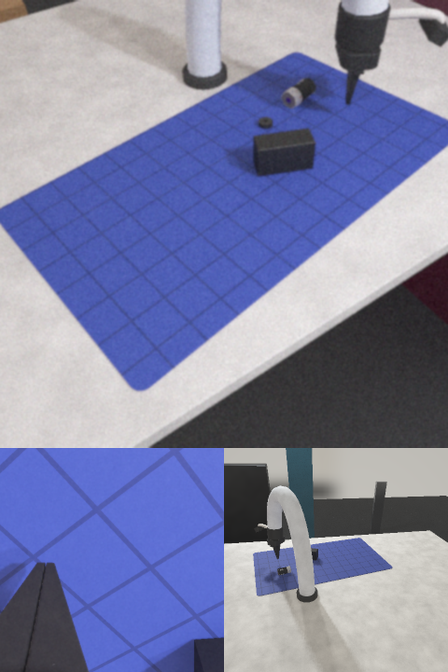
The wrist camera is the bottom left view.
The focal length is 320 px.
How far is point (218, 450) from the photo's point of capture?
160mm

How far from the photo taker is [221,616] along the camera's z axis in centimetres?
22.4

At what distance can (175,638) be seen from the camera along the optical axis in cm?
23.5

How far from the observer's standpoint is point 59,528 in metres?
0.18

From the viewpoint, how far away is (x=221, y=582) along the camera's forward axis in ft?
0.68

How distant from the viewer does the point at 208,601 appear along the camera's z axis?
21.6 centimetres
